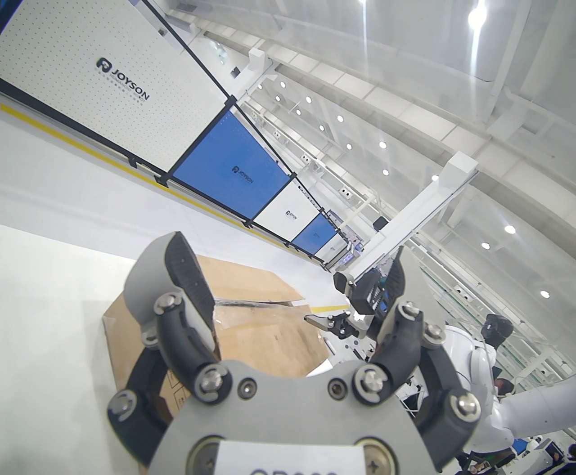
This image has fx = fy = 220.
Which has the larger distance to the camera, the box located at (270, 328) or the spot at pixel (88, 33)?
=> My answer is the spot at pixel (88, 33).
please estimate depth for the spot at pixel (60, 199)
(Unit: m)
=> About 1.131 m.
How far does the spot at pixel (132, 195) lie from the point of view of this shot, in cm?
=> About 168.2 cm from the camera.
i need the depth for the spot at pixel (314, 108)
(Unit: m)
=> The spot at pixel (314, 108) sits about 6.733 m away.
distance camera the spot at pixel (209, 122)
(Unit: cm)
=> 207.4 cm.
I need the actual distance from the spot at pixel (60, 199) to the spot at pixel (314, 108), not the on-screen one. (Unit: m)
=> Around 7.116 m, point to point.
